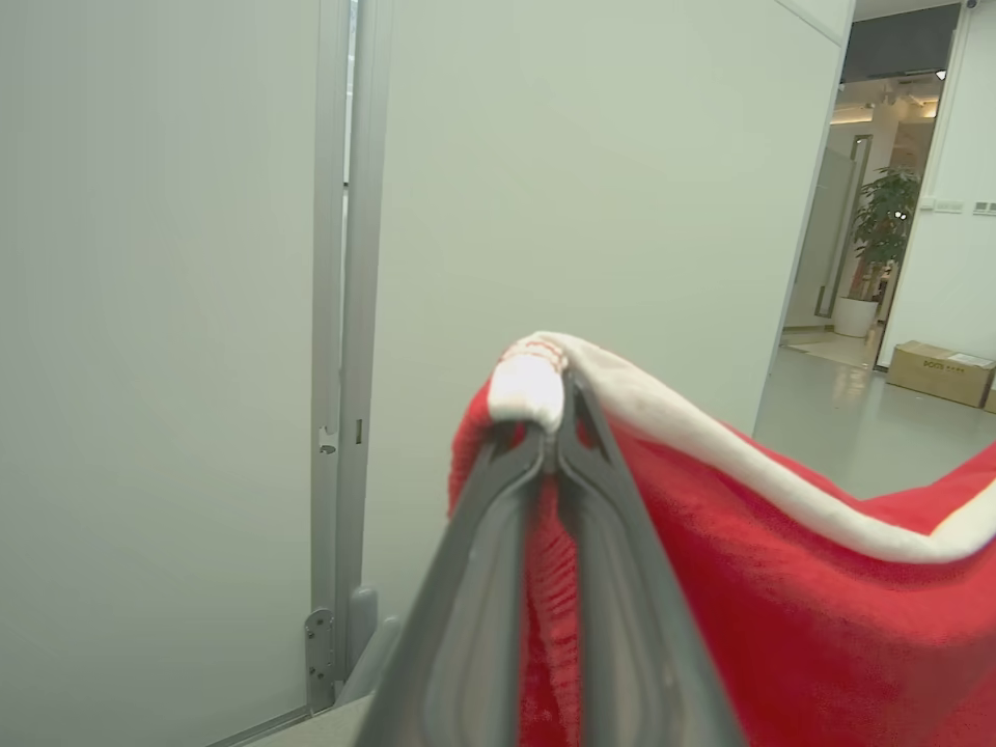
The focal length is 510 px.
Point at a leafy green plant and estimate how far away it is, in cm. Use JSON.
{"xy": [890, 195], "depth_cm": 398.5}
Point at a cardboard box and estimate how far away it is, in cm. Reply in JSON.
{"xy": [950, 375], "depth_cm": 282.0}
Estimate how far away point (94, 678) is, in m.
0.496
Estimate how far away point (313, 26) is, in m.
0.500
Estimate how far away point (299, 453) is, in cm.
58.7
